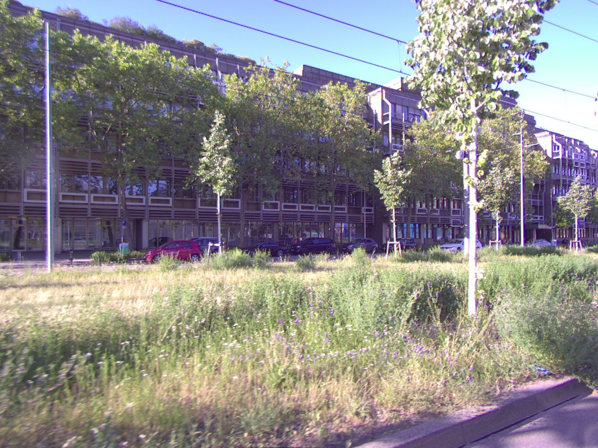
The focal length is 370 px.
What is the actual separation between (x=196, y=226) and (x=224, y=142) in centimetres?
3457

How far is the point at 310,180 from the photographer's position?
1546 inches

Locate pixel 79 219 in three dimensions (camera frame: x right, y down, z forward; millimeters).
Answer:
(-23781, -439, 38995)

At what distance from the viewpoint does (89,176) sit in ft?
108

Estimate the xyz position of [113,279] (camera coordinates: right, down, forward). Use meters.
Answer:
(-5.42, 1.55, 10.52)

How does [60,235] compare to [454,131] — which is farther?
[60,235]

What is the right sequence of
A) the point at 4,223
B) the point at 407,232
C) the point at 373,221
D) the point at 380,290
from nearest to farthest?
the point at 380,290
the point at 4,223
the point at 407,232
the point at 373,221

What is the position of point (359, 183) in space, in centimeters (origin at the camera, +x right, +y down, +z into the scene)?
(657, -421, 4023)

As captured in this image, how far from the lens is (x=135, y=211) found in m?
35.9

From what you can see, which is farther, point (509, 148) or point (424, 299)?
point (509, 148)

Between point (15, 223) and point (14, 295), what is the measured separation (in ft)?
108

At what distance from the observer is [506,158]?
168 ft

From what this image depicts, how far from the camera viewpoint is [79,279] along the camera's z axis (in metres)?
11.0

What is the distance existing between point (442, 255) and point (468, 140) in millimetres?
14148

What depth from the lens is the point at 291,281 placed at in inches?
223

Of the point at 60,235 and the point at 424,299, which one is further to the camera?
the point at 60,235

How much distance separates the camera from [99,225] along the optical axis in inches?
1452

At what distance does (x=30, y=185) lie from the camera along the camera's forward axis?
35864 millimetres

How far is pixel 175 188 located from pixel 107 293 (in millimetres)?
34891

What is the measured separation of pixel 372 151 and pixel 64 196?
32.1 m

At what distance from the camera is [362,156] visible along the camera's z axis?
3687 cm

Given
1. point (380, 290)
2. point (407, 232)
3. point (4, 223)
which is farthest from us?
point (407, 232)

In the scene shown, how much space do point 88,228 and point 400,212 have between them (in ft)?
126
